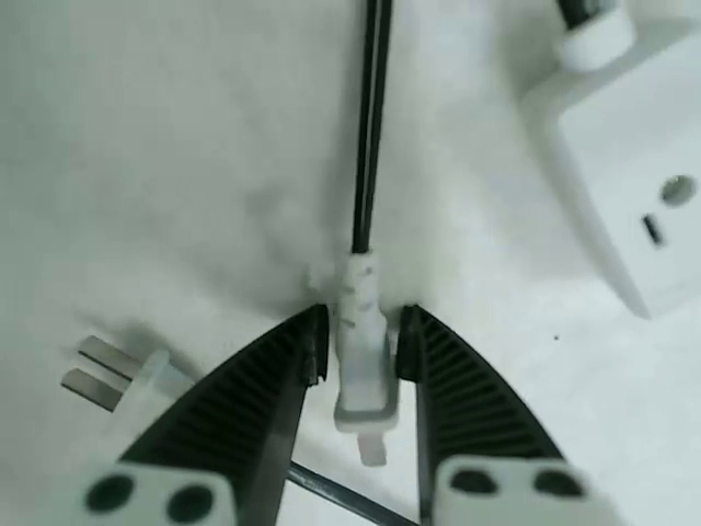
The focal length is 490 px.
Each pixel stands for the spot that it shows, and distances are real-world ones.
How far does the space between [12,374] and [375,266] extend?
0.099 metres

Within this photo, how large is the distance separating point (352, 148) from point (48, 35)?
6.0 centimetres

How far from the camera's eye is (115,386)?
4.97 inches

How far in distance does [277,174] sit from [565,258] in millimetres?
64

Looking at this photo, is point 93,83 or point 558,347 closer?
point 93,83

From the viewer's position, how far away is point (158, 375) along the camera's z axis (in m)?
0.115

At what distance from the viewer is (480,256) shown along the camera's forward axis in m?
0.108

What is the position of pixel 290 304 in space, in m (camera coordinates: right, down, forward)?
(-0.017, 0.009, 0.115)

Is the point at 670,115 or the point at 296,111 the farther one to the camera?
the point at 296,111

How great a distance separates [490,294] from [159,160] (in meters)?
0.077

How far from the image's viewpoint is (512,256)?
0.355ft

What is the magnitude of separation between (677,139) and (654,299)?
1.09 inches

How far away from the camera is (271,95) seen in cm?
9.6

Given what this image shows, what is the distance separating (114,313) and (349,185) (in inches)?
2.54

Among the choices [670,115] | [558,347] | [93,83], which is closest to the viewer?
[670,115]

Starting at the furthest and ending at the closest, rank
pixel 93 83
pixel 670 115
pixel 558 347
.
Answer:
pixel 558 347
pixel 93 83
pixel 670 115

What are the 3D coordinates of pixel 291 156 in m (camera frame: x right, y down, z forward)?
(-0.014, -0.022, 0.100)

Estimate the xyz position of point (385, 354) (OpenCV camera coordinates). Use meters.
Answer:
(0.005, 0.021, 0.112)

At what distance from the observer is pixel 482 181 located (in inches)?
3.99

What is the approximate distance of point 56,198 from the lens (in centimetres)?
10.6

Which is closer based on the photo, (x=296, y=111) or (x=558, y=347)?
(x=296, y=111)

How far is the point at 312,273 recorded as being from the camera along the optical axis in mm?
112

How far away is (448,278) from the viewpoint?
11.1 centimetres
